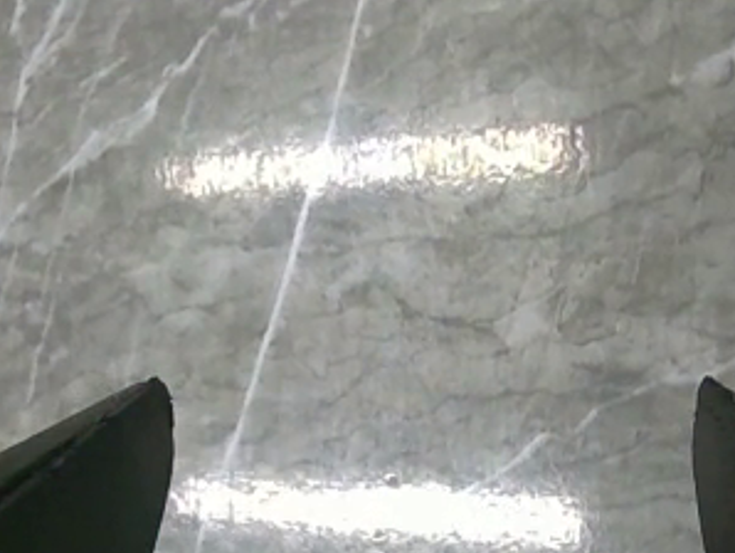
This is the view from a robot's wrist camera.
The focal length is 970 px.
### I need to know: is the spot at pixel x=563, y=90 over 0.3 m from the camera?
no

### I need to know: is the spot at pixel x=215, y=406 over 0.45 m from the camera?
no

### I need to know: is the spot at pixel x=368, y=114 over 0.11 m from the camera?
yes

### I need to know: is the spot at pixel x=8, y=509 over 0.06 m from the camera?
yes

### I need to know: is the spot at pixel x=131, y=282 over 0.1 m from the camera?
yes

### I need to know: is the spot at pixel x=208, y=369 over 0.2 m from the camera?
yes

